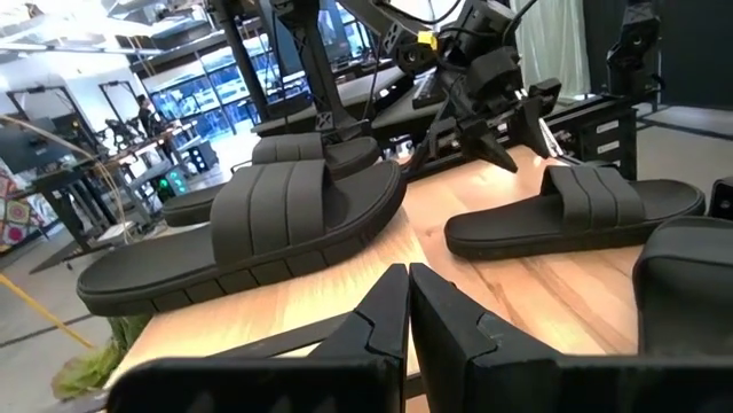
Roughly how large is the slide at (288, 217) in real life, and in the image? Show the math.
Actual size ~ 26.3 cm
Edges: (84, 271), (405, 187)
Size in pixels = sqrt((405 - 84)**2 + (271 - 187)**2) = 332 px
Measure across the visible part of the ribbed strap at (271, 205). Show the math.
Actual size ~ 7.3 cm
Edges: (211, 225), (323, 189)
Size in pixels = sqrt((323 - 211)**2 + (225 - 189)**2) = 118 px
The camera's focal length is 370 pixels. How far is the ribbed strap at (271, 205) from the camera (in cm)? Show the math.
Distance = focal length * actual size / size in pixels = 370 * 7.3 / 118 = 22.9 cm
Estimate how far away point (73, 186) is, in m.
3.659
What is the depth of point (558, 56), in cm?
339.4
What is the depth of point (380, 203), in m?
0.253
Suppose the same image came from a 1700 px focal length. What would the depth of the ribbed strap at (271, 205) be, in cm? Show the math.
Distance = focal length * actual size / size in pixels = 1700 * 7.3 / 118 = 105.2 cm
